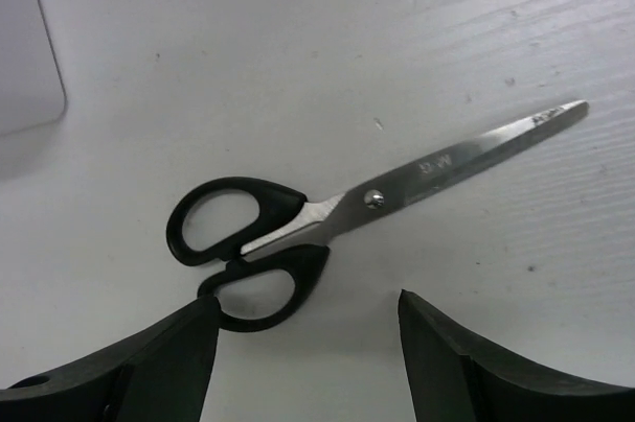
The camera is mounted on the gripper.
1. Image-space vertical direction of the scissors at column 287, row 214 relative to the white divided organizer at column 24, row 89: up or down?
down
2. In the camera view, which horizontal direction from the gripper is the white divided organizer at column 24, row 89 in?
left
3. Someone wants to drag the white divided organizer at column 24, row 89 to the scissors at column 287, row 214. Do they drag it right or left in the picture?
right
